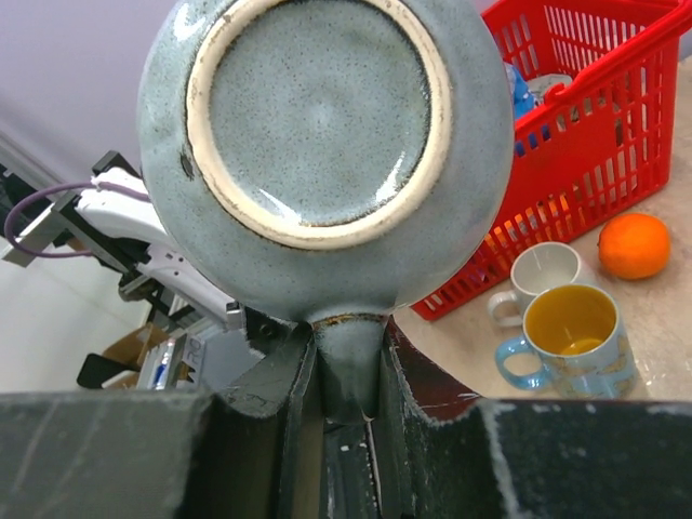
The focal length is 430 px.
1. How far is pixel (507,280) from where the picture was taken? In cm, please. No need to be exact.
61 cm
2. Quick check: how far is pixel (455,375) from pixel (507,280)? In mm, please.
157 mm
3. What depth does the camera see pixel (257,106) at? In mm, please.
86 mm
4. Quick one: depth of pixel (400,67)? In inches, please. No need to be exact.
3 in
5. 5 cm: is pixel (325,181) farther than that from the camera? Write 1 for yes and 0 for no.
1
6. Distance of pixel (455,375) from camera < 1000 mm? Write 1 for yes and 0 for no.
1
